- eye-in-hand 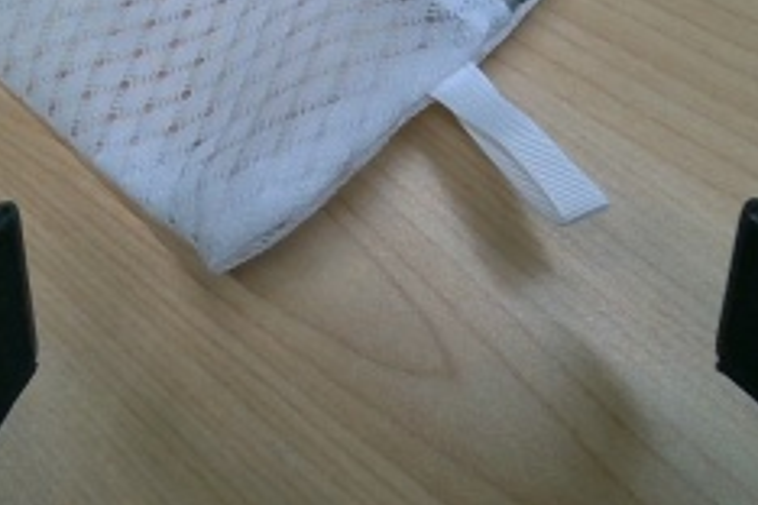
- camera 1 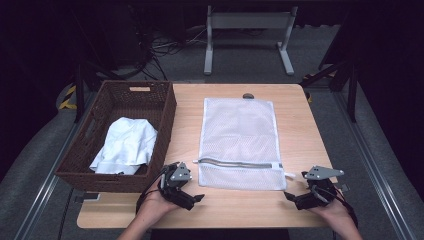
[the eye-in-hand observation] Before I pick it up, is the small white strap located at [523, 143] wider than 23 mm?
no
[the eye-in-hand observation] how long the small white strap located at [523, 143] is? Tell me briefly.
About 34 mm, I think.
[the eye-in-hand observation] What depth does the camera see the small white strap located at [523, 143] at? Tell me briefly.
Around 125 mm.
